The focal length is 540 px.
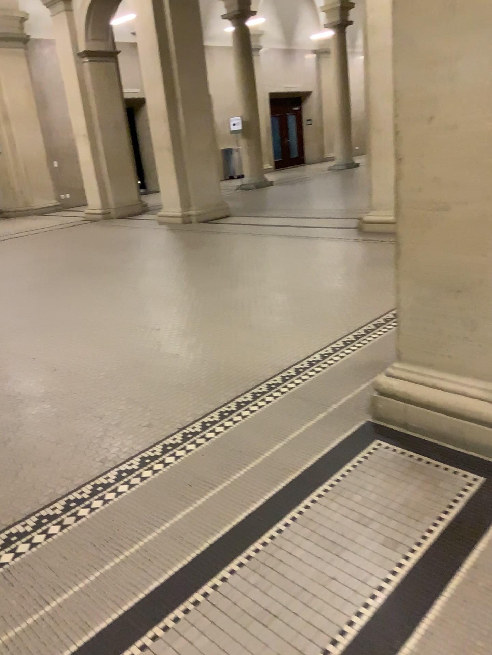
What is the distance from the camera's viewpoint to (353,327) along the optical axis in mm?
3764

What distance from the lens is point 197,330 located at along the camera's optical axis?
404 centimetres

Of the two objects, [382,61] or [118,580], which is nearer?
[118,580]

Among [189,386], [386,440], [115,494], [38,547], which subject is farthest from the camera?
[189,386]

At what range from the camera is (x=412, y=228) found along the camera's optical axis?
2252 mm

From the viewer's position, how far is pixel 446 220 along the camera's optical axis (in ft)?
7.02

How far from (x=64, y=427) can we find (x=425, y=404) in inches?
70.9

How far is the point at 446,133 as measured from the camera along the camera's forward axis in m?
2.04

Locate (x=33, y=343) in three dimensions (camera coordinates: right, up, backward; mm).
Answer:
(-1611, -172, -4133)

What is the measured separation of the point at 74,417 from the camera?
9.61ft

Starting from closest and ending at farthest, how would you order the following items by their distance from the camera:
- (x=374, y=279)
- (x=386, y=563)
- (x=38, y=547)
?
(x=386, y=563) < (x=38, y=547) < (x=374, y=279)

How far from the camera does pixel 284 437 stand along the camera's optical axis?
2529 mm

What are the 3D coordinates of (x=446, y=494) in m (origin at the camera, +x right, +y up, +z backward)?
(0.76, -0.65, -2.04)

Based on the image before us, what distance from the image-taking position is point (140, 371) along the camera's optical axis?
344 cm

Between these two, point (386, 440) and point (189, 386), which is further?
point (189, 386)

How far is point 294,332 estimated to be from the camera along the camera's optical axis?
3.79 meters

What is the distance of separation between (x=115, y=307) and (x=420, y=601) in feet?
12.3

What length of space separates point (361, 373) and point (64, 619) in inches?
78.3

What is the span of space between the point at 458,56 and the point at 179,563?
2.02 metres

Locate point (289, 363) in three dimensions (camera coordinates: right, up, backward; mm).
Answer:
(273, -263, -3318)

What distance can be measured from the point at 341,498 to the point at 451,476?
0.46 metres

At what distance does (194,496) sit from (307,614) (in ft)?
2.33

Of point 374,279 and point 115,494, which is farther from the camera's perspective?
point 374,279
